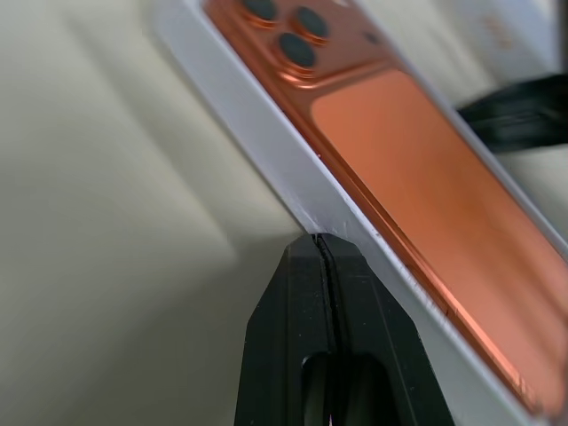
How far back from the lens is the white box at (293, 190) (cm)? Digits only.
10.0
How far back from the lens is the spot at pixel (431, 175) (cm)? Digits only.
10.7
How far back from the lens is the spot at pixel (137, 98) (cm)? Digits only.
10.0
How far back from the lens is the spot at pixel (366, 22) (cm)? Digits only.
13.1
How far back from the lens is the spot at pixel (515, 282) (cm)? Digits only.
10.3
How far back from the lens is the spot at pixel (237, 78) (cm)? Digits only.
9.5
